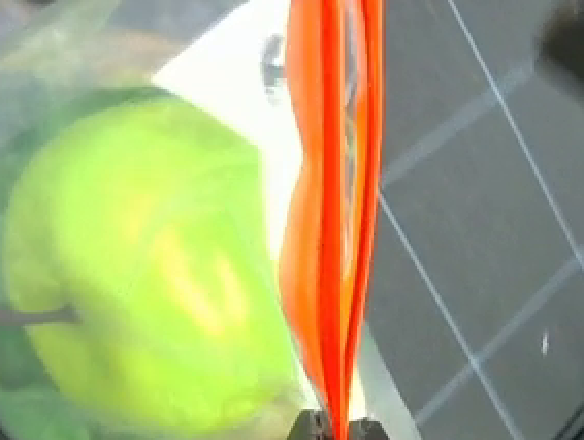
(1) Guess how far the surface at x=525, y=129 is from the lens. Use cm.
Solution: Close to 46.1cm.
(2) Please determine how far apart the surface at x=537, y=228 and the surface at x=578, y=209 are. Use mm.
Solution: Just about 37mm.
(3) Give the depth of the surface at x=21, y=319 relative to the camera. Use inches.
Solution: About 11.2in from the camera.
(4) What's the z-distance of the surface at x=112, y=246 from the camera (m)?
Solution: It's about 0.269m away.
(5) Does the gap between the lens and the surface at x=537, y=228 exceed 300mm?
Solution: Yes
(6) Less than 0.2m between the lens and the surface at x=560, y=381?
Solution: No
